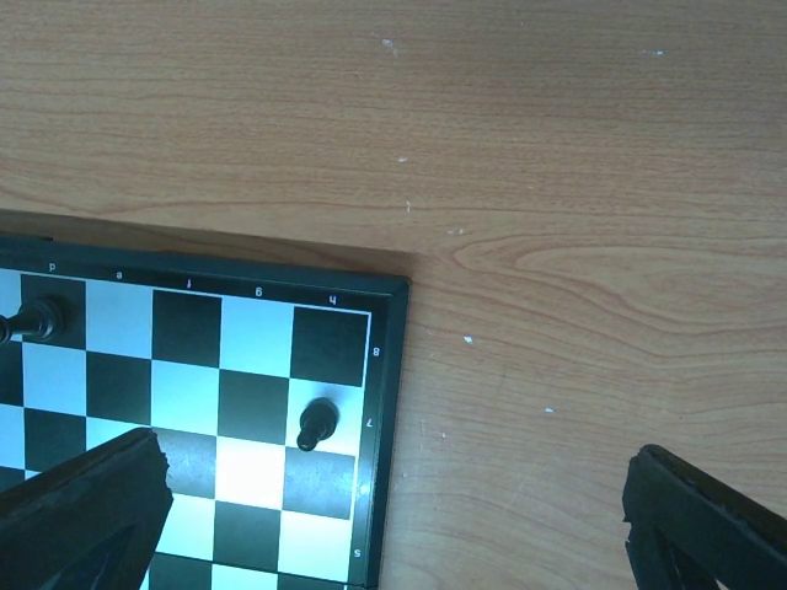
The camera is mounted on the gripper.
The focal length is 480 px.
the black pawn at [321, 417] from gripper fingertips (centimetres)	11
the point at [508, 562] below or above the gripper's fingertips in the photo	below
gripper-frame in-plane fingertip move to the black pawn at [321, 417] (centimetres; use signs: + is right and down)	(-3, 6)
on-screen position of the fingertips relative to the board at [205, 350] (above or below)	below
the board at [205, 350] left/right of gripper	left
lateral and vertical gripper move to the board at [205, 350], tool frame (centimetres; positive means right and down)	(-8, 4)
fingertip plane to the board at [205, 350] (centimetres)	10
